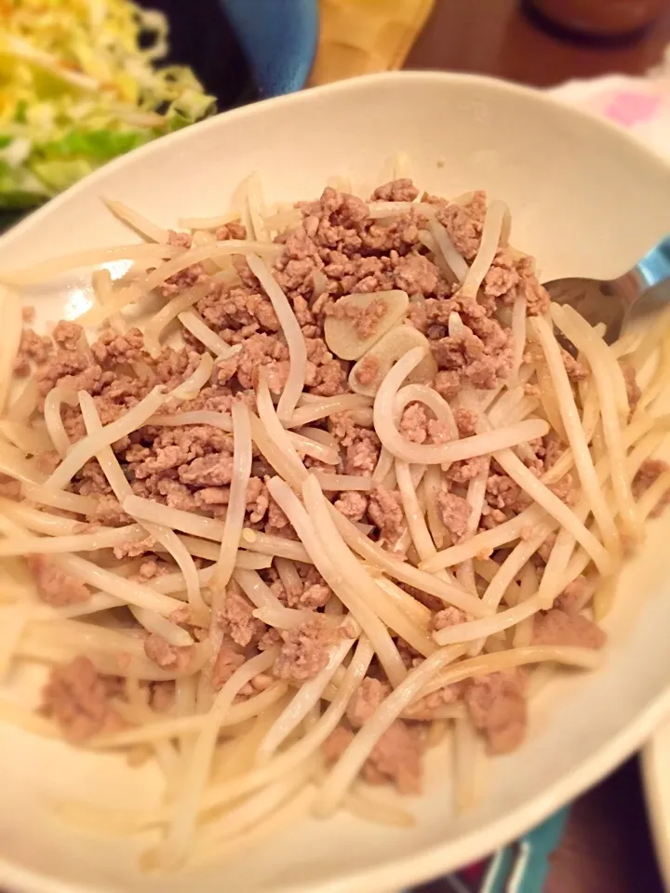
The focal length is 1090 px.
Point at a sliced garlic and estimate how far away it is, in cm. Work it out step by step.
Position in the image: (387, 358)
Opposite edges: (349, 381), (429, 342)
Size in pixels = sqrt((429 - 349)^2 + (381 - 342)^2) = 89 px
Actual size ≈ 1.9 cm
Depth = focal length * actual size / size in pixels = 1090 * 1.9 / 89 = 23.3 cm
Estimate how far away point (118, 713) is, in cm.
22.0
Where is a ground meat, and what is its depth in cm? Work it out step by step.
Position in the image: (385, 755)
Opposite edges: (325, 740), (421, 765)
Size in pixels = sqrt((421 - 325)^2 + (765 - 740)^2) = 99 px
Actual size ≈ 1.9 cm
Depth = focal length * actual size / size in pixels = 1090 * 1.9 / 99 = 20.9 cm
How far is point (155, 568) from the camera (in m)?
0.229
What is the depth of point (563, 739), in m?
0.205
